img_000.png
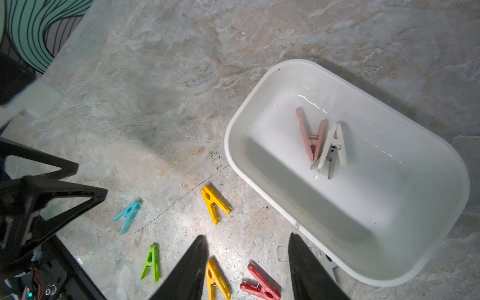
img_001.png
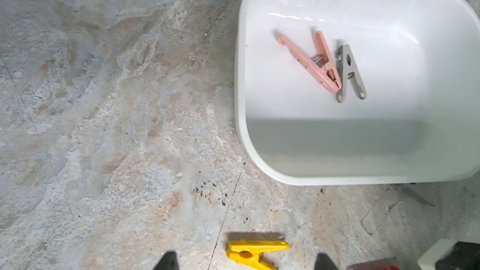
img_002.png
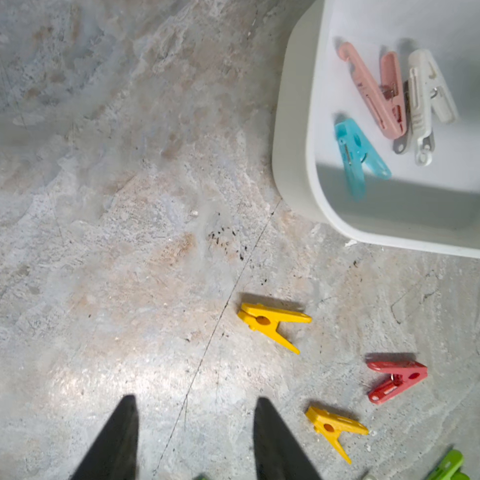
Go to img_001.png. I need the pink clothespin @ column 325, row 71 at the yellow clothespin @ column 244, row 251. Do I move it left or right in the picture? Left
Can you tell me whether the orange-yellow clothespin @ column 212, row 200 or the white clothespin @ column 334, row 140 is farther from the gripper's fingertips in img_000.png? The white clothespin
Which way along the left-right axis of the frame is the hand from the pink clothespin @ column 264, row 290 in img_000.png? Left
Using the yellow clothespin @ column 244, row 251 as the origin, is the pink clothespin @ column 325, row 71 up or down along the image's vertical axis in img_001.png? Up
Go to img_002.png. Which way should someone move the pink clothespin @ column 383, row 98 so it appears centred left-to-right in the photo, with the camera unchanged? Left
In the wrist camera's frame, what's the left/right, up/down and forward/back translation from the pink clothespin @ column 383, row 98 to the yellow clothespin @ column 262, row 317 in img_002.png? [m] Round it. 0.10 m to the left, then 0.16 m down, then 0.02 m back
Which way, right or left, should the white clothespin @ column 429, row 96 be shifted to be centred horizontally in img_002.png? Left
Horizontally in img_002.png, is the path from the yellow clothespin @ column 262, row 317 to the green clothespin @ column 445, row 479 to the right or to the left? Right
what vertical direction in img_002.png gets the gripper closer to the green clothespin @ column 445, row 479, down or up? Down
